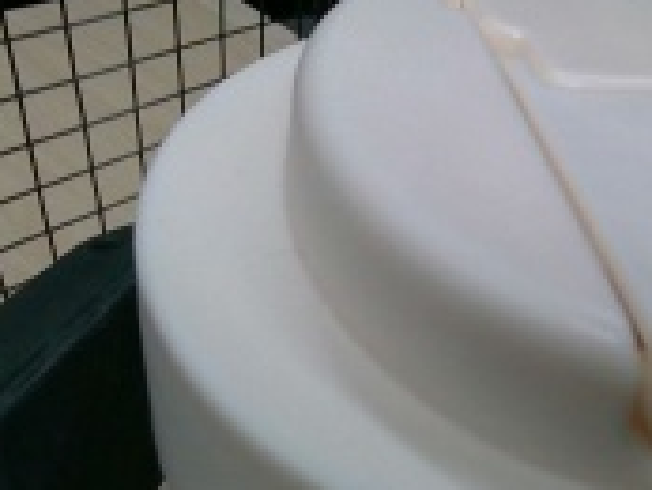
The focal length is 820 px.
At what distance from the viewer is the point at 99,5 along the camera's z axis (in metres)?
0.480

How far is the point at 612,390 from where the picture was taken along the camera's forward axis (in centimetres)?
5.2

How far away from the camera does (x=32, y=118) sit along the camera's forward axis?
1.284 ft

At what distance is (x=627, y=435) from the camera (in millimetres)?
52

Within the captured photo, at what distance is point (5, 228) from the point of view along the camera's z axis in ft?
1.103

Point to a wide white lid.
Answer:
(601, 228)

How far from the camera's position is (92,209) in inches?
13.59
